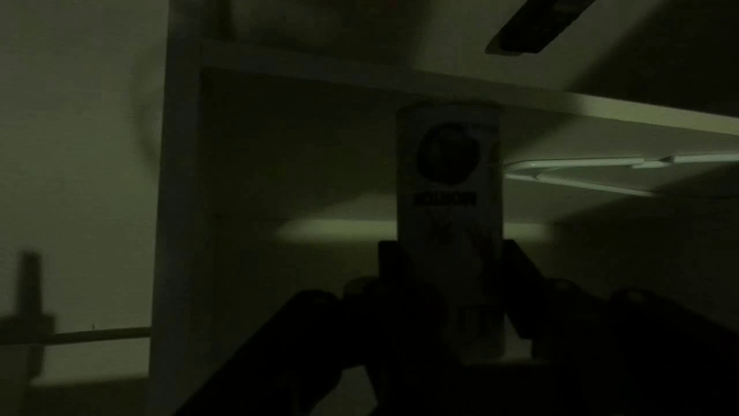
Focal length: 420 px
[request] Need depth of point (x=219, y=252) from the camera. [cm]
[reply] 51.7 centimetres
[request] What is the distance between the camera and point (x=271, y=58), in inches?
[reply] 7.3 inches
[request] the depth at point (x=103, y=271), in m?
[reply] 0.494 metres
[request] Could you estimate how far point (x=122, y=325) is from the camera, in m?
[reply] 0.489 metres
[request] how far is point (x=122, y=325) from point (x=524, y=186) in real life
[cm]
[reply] 46.9 centimetres
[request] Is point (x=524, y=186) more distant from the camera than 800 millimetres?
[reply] no
